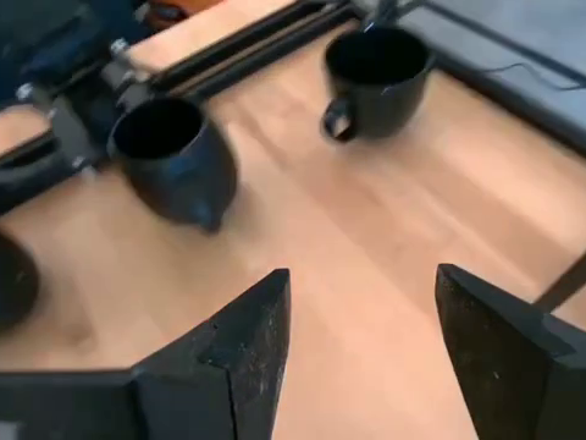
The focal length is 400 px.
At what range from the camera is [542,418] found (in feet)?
0.198

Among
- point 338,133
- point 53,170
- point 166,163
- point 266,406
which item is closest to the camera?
point 266,406

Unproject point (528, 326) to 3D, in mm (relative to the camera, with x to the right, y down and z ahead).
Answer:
(43, 19, 69)

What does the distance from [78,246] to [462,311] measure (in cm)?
43.5

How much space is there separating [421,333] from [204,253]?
21.9 centimetres

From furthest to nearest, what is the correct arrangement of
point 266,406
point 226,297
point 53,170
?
point 53,170 > point 226,297 > point 266,406

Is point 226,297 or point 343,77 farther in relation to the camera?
point 343,77

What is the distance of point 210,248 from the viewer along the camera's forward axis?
1.327ft

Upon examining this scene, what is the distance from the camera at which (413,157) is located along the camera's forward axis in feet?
1.392

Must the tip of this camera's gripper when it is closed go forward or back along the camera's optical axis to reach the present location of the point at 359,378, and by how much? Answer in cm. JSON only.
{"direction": "forward", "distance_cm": 20.6}

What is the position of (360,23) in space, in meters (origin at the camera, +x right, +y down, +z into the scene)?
(0.099, -0.284, 0.568)

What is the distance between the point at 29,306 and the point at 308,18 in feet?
1.613

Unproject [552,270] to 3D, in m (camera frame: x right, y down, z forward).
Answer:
(0.230, 0.045, 0.332)

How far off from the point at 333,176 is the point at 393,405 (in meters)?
0.231

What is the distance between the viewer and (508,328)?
0.227ft

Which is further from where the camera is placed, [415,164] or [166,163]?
[415,164]

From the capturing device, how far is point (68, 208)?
46.7 cm

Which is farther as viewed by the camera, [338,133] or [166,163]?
[338,133]

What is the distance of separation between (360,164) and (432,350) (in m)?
0.207

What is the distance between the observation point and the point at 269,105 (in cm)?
50.5

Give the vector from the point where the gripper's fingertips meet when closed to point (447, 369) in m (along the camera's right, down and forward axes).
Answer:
(0.103, 0.100, 0.197)

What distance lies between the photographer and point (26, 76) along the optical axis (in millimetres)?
402

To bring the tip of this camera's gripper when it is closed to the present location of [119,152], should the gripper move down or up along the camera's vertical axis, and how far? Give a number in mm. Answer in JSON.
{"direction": "up", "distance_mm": 76}

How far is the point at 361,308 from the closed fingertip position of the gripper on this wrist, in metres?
0.247

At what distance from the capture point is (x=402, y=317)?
334 millimetres

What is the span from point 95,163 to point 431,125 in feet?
1.277

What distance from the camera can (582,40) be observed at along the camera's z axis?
1.615 m
